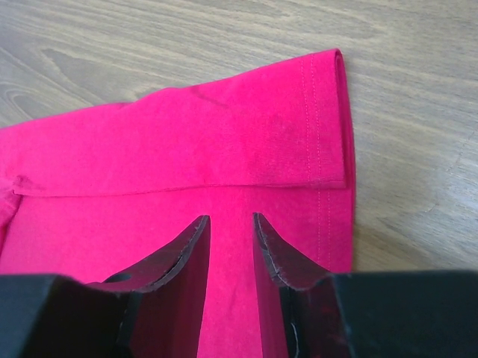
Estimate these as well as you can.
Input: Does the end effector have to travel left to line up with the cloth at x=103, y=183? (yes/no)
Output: yes
